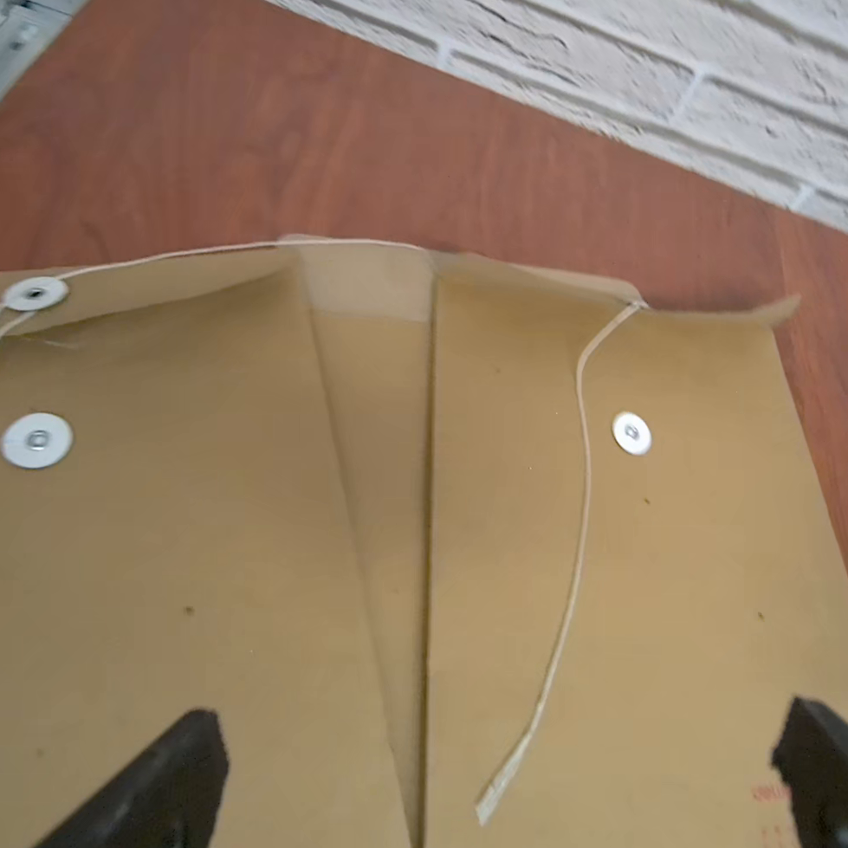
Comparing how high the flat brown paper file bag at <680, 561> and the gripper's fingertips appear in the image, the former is higher.
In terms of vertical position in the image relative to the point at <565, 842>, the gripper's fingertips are further up.
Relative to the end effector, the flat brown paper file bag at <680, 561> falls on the right.
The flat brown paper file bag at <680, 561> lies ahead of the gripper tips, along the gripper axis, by 18.2 centimetres.
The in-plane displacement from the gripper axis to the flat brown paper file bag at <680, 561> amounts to 9.2 centimetres to the right and 13.0 centimetres down.
